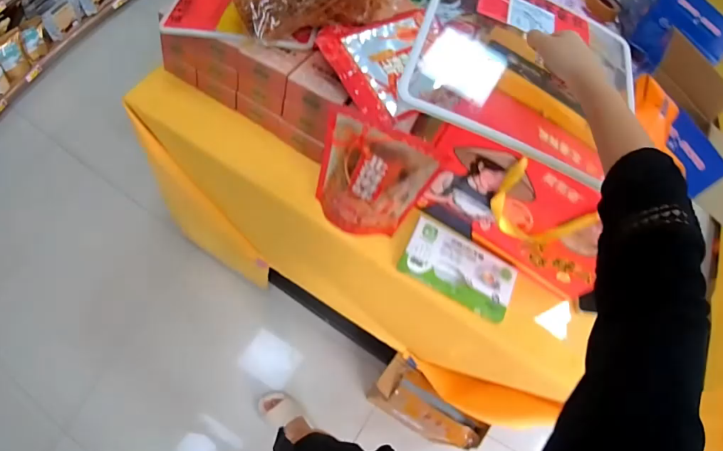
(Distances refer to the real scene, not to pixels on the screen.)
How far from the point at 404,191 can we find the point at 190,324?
974mm

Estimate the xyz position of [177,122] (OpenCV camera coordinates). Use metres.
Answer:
(-0.363, -0.212, 0.809)

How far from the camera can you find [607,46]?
0.916m

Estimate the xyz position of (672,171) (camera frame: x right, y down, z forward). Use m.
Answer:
(0.267, -0.052, 0.307)

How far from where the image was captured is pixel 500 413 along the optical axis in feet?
3.396

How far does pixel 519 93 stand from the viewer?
600mm

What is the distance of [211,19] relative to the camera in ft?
2.251

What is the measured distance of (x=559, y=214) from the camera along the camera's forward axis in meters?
0.647

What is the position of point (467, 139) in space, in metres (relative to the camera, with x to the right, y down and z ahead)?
(0.159, -0.130, 0.641)

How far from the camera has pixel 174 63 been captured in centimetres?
80.1

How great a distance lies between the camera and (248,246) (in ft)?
3.718

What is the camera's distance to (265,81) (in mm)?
715

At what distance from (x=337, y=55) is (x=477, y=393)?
0.866 metres

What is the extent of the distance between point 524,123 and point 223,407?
3.736ft

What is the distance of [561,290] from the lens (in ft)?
2.553

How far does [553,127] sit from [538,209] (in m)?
0.136

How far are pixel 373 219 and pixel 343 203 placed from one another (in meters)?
0.057

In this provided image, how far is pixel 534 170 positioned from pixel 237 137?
0.542m
